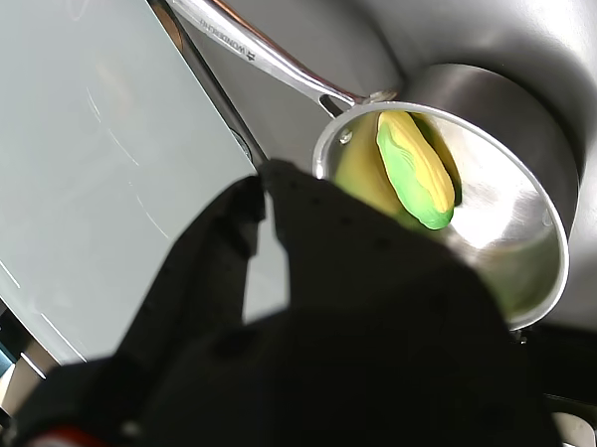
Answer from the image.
Along the optical axis, the spot at pixel (11, 367) is offset behind the spot at pixel (315, 86) by 1.990 meters.
Along the optical axis, the spot at pixel (416, 184) is offset behind the spot at pixel (548, 136) by 0.126 meters.
Along the optical axis, the spot at pixel (242, 137) is offset behind the spot at pixel (14, 296) by 0.154 meters.
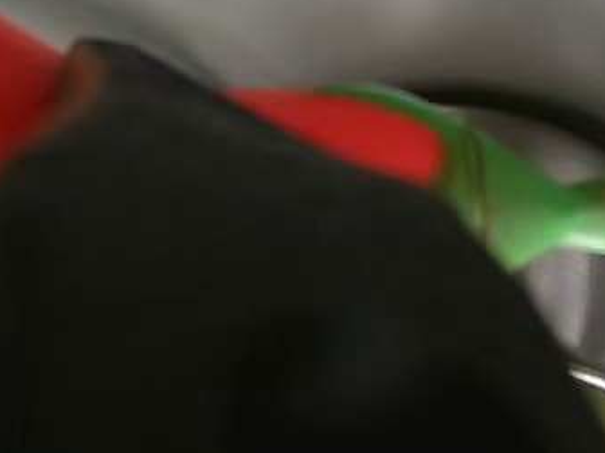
Along the optical axis, the spot at pixel (551, 90) is offset behind the spot at pixel (602, 319) by 0.041 meters.
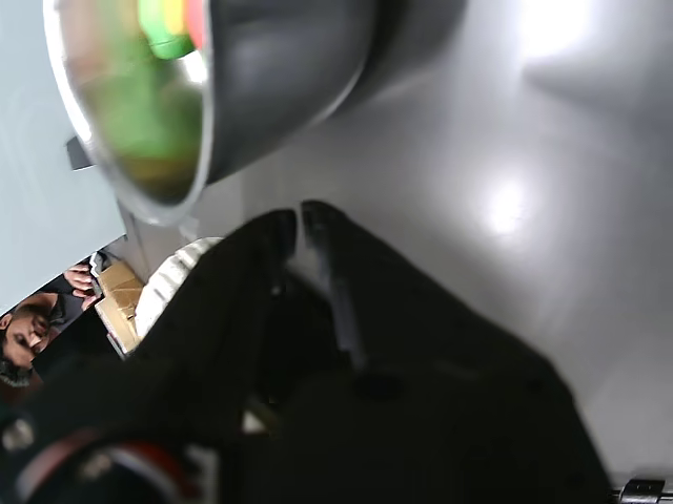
Along the optical axis, the spot at pixel (169, 85) is offset behind the spot at pixel (585, 360) by 0.087 meters.
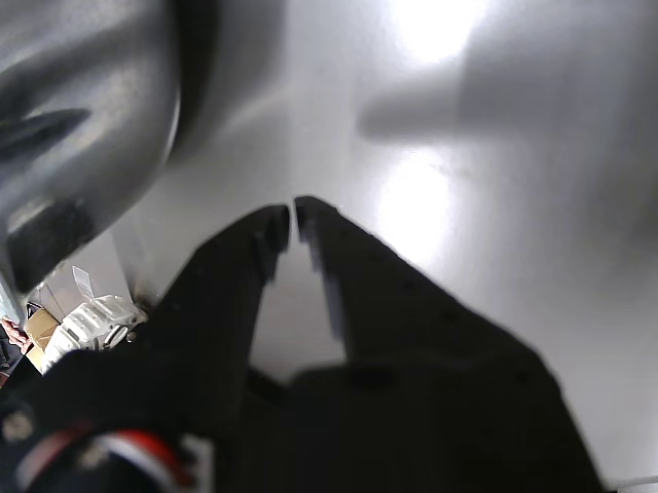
Along the optical axis, the spot at pixel (590, 370) is offset behind the spot at pixel (618, 297) by 0.023 meters.
